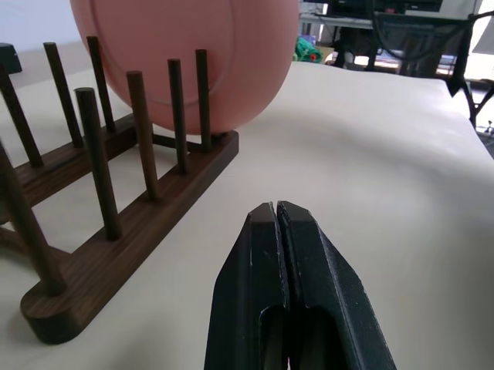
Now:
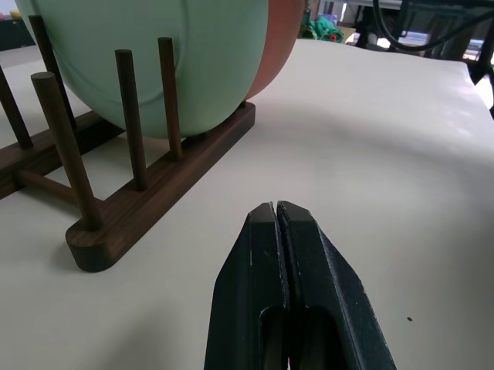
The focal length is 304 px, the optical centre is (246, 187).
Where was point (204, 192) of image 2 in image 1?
[186, 234]
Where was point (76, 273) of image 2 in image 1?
[37, 346]
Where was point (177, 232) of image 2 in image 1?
[156, 285]
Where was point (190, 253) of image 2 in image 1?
[170, 311]
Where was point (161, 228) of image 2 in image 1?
[138, 281]
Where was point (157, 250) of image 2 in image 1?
[133, 309]
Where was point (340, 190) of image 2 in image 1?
[332, 223]
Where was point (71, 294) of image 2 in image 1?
out of view
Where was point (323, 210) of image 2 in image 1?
hidden
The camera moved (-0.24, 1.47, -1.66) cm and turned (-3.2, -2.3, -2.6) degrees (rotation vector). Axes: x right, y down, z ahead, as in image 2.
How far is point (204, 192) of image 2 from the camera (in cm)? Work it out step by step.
Match in image 1: (186, 234)
Lens distortion: small
Without the rotation = (186, 234) rotated by (3.2, 2.3, 2.6) degrees = (197, 214)
Shift in y = 214 − 192 = 22 px
Pixels from centre = 214 − 187 = 27 px
Depth = (focal length × move down − pixels from centre × move ahead) ÷ shift = (304 × 1.47 − 27 × (-1.66)) ÷ 22 = (446.88 − (-44.82)) ÷ 22 = 491.7 ÷ 22 = 22.3 cm
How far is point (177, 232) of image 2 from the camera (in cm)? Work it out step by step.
Match in image 1: (156, 285)
Lens distortion: small
Without the rotation = (156, 285) rotated by (3.2, 2.3, 2.6) degrees = (167, 262)
Shift in y = 262 − 232 = 30 px
Pixels from centre = 262 − 187 = 75 px
Depth = (focal length × move down − pixels from centre × move ahead) ÷ shift = (304 × 1.47 − 75 × (-1.66)) ÷ 30 = (446.88 − (-124.5)) ÷ 30 = 571.38 ÷ 30 = 19.0 cm
